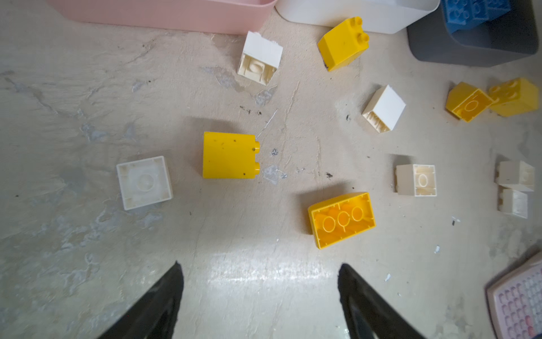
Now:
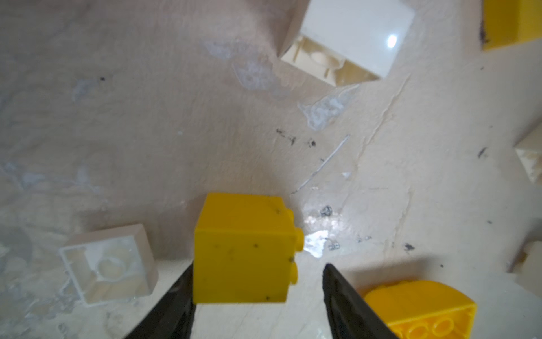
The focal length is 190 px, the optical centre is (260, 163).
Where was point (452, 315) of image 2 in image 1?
[359, 204]
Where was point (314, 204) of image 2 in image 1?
[267, 147]
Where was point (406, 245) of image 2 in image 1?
[326, 173]
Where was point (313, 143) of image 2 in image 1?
[260, 113]
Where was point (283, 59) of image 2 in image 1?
[239, 73]
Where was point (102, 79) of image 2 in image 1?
[149, 81]
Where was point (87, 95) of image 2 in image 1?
[140, 89]
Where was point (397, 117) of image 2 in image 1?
[299, 100]
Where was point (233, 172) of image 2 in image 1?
[218, 129]
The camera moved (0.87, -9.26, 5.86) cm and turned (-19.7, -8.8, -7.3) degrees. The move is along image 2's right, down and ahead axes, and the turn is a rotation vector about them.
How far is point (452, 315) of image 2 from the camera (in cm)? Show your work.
Match in image 1: (359, 204)
Lens distortion: small, but non-square pixels can throw off triangulation
Depth by eye ~ 11.0 cm
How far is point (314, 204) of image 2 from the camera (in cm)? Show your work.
Match in image 1: (267, 147)
Lens distortion: small
With the camera's turn undone = (267, 147) rotated by (19.7, 8.8, 7.3) degrees = (306, 79)
Shift in y = 79 - 204 = -125 px
Pixels from centre = 79 - 163 = -84 px
Depth = (focal length * move down - pixels from centre * move ahead) / shift = (190 * (-9.26) - (-84) * 5.86) / (-125) = (-1759.4 - (-492.24)) / (-125) = -1267.16 / (-125) = 10.1 cm
